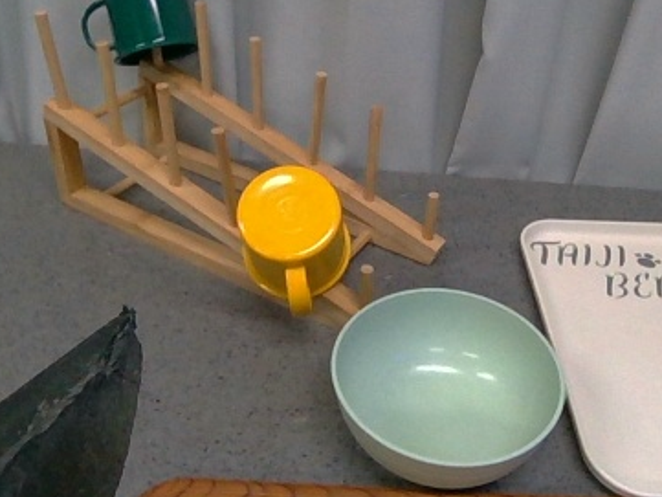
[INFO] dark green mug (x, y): x=145, y=13
